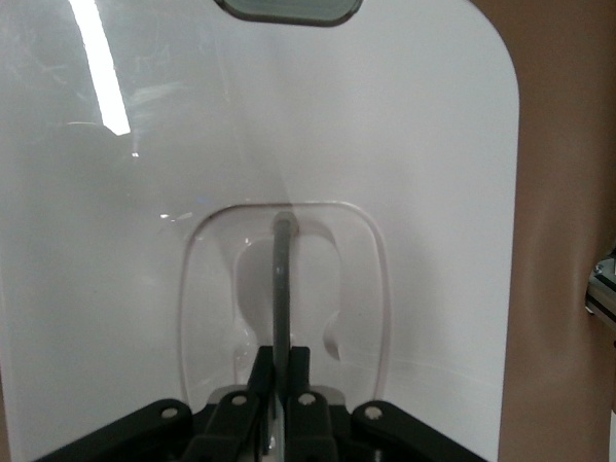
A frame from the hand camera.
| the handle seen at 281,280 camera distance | 15.7 cm |
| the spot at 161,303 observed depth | 17.0 cm |
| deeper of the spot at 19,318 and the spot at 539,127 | the spot at 539,127 |
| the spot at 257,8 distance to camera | 15.7 cm |
